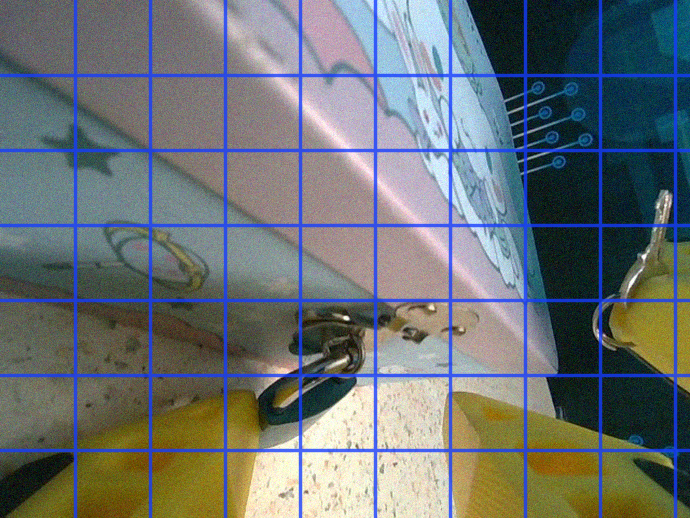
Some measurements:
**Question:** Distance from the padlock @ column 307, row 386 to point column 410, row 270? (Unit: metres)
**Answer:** about 0.040 m

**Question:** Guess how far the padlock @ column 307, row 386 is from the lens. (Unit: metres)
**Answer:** about 0.088 m

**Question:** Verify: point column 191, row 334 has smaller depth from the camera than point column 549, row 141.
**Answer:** yes

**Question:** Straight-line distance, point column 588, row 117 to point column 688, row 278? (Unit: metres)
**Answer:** about 0.586 m

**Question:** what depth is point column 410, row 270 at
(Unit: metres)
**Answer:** about 0.063 m

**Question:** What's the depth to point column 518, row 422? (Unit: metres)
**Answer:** about 0.074 m

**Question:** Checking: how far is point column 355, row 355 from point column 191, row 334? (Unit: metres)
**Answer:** about 0.040 m

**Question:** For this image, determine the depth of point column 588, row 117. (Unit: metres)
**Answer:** about 0.580 m

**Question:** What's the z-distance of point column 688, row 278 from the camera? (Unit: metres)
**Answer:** about 0.095 m

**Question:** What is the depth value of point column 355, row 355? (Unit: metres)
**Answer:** about 0.087 m

